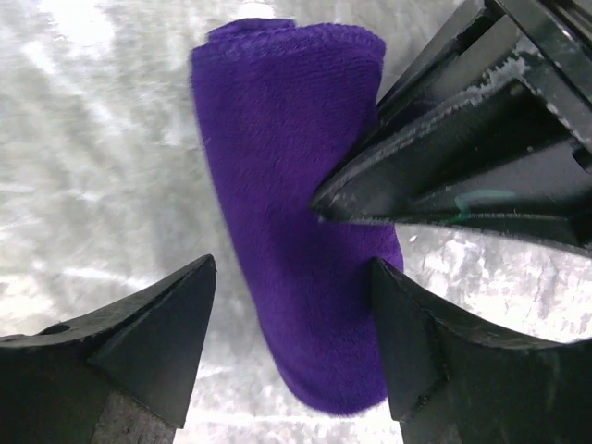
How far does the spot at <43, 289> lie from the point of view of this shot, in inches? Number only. 6.2
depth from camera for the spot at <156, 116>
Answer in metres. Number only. 0.143
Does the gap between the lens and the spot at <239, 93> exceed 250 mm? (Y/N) N
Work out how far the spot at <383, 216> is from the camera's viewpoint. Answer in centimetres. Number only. 12.2
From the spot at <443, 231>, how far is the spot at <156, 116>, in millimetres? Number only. 160
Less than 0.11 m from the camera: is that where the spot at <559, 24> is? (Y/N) Y
